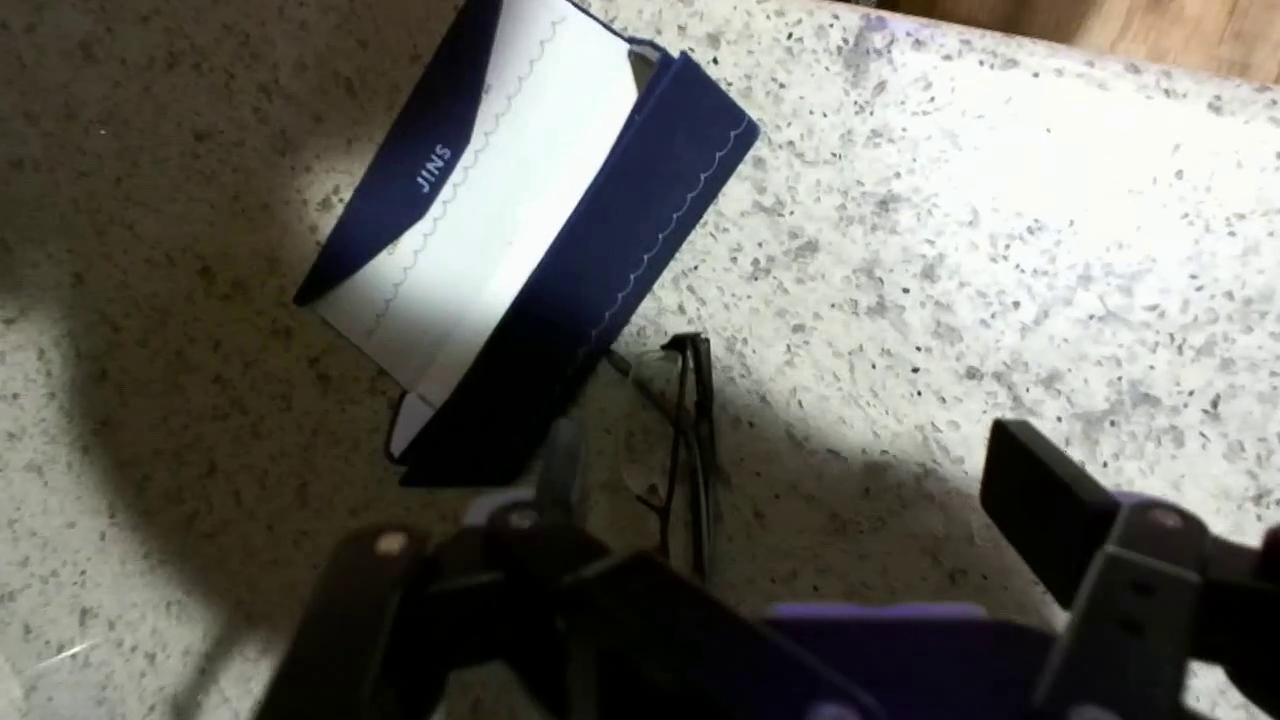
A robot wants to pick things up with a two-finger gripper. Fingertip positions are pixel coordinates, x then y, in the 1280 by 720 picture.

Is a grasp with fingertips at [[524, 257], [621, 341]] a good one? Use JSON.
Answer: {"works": true}

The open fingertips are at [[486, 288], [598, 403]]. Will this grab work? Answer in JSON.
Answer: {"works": true}

